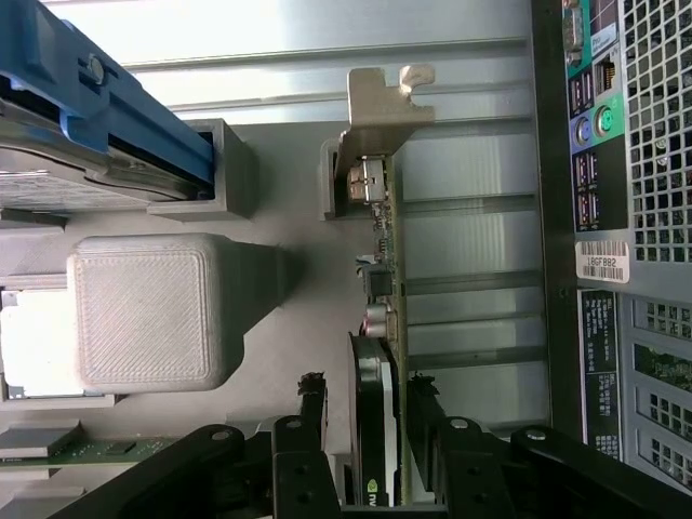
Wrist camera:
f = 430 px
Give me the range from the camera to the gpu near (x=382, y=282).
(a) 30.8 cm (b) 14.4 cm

(b) 14.4 cm

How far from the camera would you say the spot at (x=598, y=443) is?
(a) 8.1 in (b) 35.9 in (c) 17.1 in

(a) 8.1 in

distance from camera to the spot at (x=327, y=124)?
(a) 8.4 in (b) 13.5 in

(a) 8.4 in

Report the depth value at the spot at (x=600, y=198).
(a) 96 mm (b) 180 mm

(b) 180 mm

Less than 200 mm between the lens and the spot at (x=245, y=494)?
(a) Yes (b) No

(a) Yes

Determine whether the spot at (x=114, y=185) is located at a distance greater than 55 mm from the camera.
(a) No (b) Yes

(b) Yes

